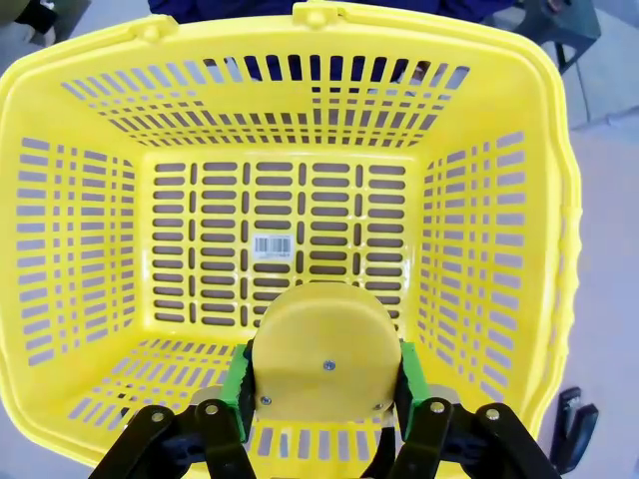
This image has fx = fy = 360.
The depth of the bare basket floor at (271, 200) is 33.8 cm.
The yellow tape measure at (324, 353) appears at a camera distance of 12.0 cm.
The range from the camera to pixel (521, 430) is 8.4 cm.
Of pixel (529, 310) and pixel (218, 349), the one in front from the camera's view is pixel (529, 310).
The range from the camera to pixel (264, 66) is 18.7 cm.
